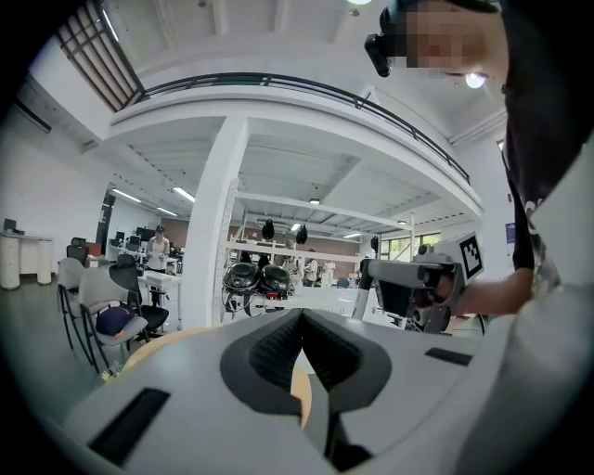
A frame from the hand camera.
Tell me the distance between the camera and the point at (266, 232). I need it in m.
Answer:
1.68
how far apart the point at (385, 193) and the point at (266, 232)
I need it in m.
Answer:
2.62
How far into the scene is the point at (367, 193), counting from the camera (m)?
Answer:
2.81
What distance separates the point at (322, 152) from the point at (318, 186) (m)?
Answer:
1.01
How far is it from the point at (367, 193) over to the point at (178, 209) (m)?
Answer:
6.46
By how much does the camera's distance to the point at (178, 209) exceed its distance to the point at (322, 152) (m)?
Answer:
2.64
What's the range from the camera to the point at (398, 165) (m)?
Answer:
1.46
